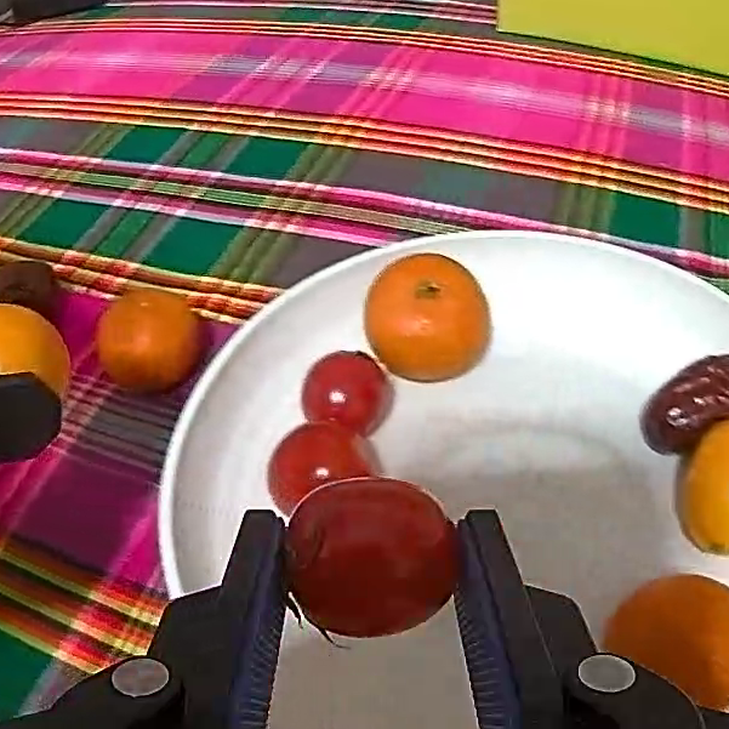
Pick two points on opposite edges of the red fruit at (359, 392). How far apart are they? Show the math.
Real size ≈ 2.5 cm
Opposite edges: (306, 379), (390, 400)
Size in pixels = √((390 − 306)² + (400 − 379)²) = 87 px
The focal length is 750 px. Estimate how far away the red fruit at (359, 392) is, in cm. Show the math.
Depth = focal length × real size ÷ size in pixels = 750 × 2.5 ÷ 87 = 21.6 cm
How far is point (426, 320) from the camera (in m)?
0.224
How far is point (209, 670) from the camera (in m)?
0.081
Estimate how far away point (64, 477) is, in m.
0.226
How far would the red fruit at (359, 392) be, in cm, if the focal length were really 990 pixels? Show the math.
Depth = focal length × real size ÷ size in pixels = 990 × 2.5 ÷ 87 = 28.4 cm
